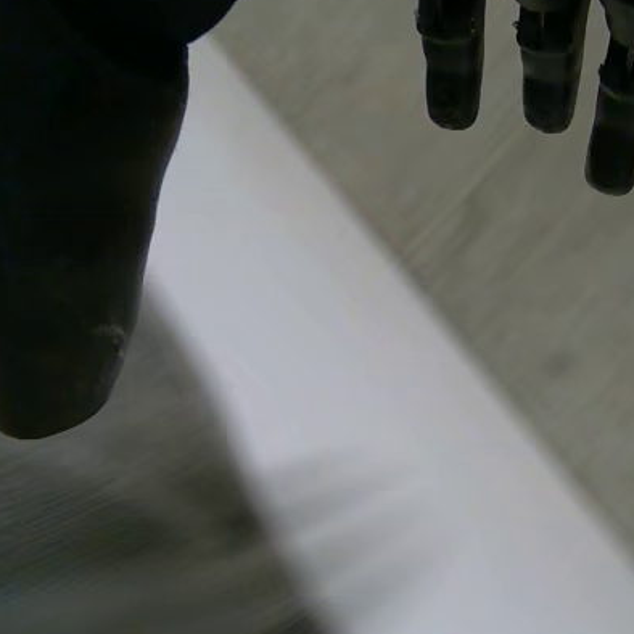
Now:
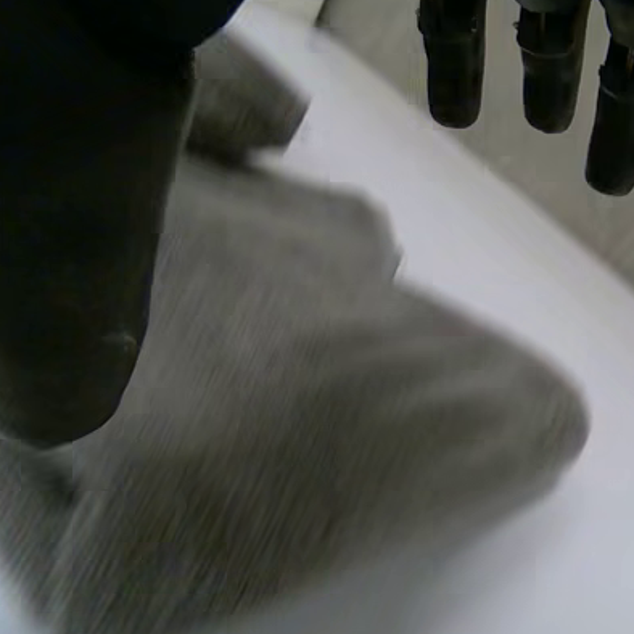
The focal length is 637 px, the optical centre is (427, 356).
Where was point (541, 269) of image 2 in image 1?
[310, 251]
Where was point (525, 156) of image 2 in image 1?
[336, 145]
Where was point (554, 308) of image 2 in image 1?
[304, 288]
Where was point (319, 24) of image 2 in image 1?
out of view
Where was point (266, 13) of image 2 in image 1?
out of view
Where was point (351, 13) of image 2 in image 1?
out of view
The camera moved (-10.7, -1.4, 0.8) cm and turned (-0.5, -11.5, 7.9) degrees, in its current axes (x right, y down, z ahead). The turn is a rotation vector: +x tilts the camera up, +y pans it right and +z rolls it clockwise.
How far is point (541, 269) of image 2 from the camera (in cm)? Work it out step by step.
Match in image 1: (310, 251)
Lens distortion: small
Corrected for the turn = (310, 251) rotated by (0.5, 11.5, -7.9) degrees = (425, 255)
Disparity in x = 425 − 541 = -116 px
Pixels from centre = 425 − 427 = -2 px
Depth = (focal length × move right − pixels from centre × move ahead) ÷ disparity = (637 × (-10.7) − (-2) × 0.8) ÷ (-116) = (-6815.9 − (-1.6)) ÷ (-116) = -6814.3 ÷ (-116) = 58.7 cm
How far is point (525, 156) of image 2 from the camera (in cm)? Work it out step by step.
Match in image 1: (336, 145)
Lens distortion: small
Corrected for the turn = (336, 145) rotated by (0.5, 11.5, -7.9) degrees = (436, 147)
Disparity in x = 436 − 525 = -89 px
Pixels from centre = 436 − 427 = 9 px
Depth = (focal length × move right − pixels from centre × move ahead) ÷ disparity = (637 × (-10.7) − 9 × 0.8) ÷ (-89) = (-6815.9 − 7.2) ÷ (-89) = -6823.1 ÷ (-89) = 76.7 cm
